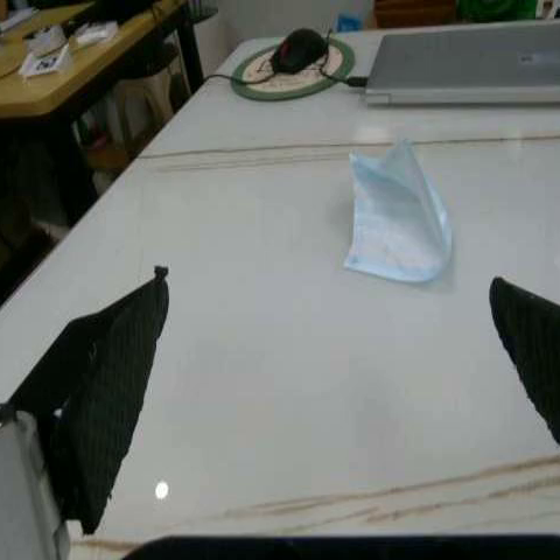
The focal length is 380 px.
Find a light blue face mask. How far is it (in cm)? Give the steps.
Location: (403, 228)
Endpoints: (354, 208), (446, 213)
Size in the image = sqrt((446 - 354)**2 + (213 - 208)**2) = 92 px
Physical size ~ 8.6 cm
Distance from the camera = focal length * physical size / size in the image = 380 * 8.6 / 92 = 35.5 cm
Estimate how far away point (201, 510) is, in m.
0.234
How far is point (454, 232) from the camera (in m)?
0.345
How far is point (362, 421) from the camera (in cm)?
25.2
